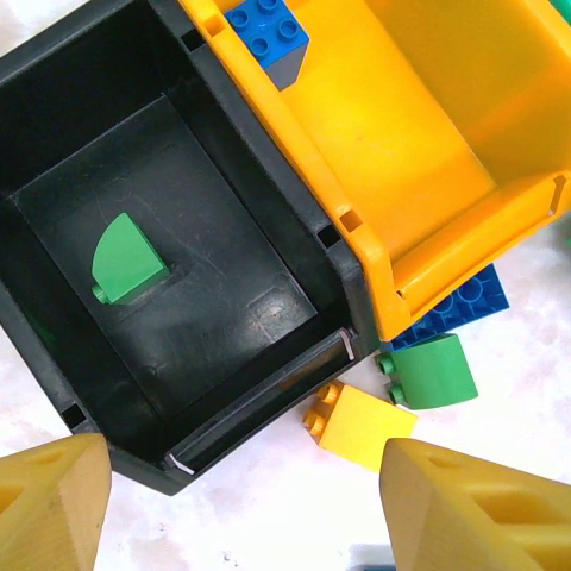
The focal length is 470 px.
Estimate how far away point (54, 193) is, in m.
0.246
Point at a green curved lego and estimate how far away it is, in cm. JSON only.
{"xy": [125, 262], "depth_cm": 21.3}
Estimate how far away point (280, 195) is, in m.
0.178
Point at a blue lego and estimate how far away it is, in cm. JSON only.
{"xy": [268, 26], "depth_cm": 21.4}
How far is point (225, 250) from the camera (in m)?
0.248
